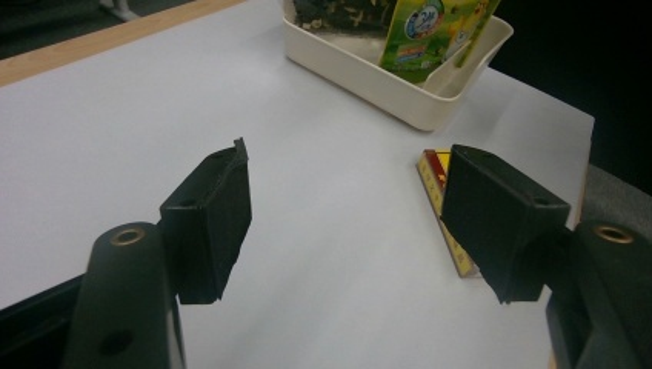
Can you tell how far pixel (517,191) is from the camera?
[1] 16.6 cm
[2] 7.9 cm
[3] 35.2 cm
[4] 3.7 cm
[2] 7.9 cm
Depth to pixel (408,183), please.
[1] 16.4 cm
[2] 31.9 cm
[2] 31.9 cm
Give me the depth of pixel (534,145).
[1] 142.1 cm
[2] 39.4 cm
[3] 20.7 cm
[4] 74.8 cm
[2] 39.4 cm
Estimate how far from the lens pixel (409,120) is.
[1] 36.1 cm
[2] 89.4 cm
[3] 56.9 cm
[1] 36.1 cm
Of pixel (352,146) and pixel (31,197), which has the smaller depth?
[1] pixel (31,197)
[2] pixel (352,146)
[1] pixel (31,197)
